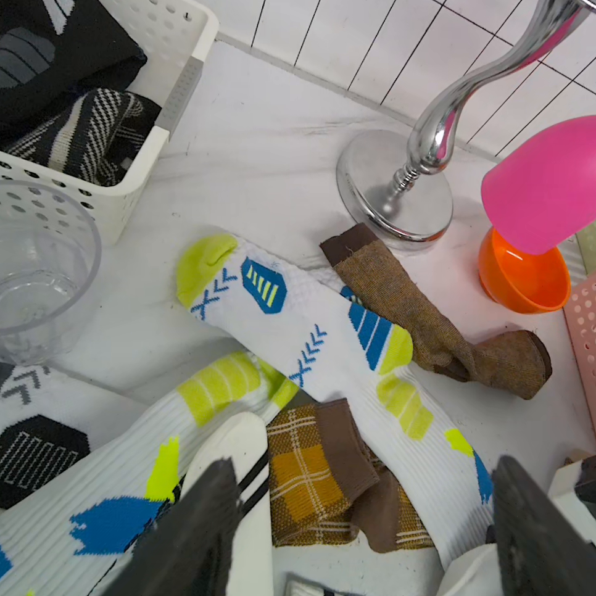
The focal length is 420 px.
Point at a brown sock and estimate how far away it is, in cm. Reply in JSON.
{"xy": [508, 363], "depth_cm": 41.0}
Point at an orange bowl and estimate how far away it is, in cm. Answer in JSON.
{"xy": [529, 270], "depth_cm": 49.7}
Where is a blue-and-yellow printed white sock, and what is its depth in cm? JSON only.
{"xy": [339, 350], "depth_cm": 34.1}
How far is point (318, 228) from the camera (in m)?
0.417
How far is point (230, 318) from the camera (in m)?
0.298
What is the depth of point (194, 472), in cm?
24.3
